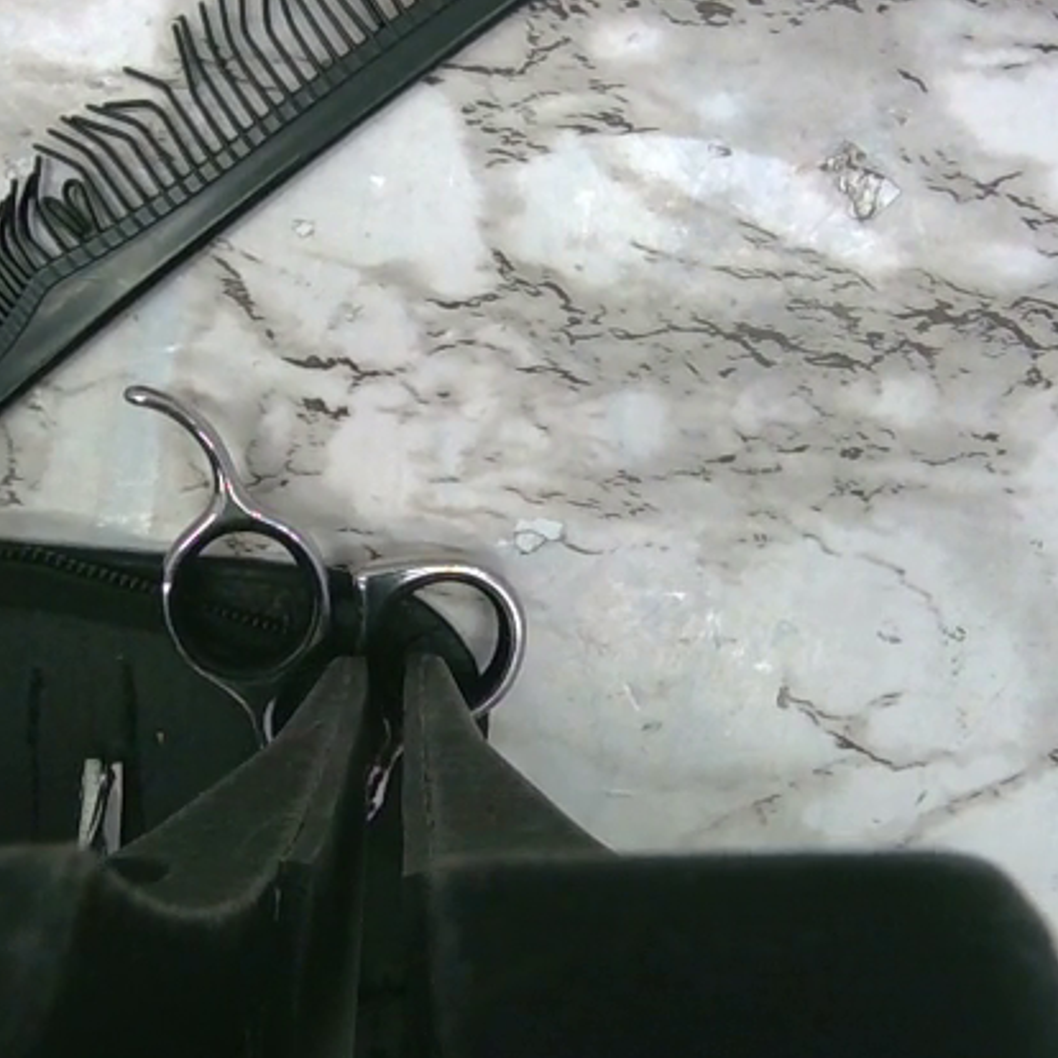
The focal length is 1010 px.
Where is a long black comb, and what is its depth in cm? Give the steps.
Pixel: (297, 52)
Opposite edges: (38, 155), (145, 289)
Apparent size = sqrt((145 - 38)**2 + (289 - 155)**2) = 171 px
Physical size ~ 2.3 cm
Depth = focal length * physical size / apparent size = 1010 * 2.3 / 171 = 13.6 cm
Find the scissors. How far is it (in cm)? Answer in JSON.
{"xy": [233, 512], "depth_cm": 15.1}
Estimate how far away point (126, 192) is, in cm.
13.9
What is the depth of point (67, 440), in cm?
14.9
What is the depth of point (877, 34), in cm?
13.8
